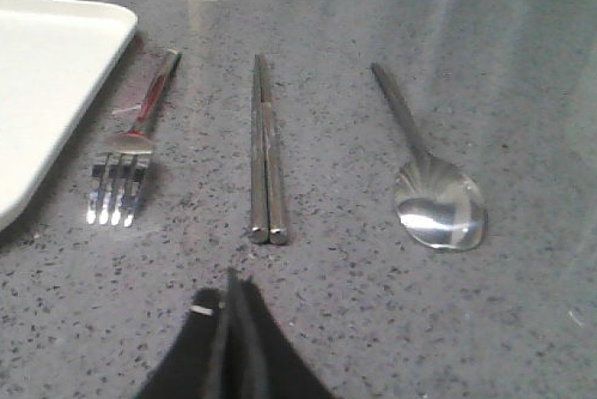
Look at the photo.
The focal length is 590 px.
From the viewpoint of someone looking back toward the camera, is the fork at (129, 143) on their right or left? Right.
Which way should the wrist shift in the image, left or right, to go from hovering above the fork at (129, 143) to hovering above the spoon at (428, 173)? Right.
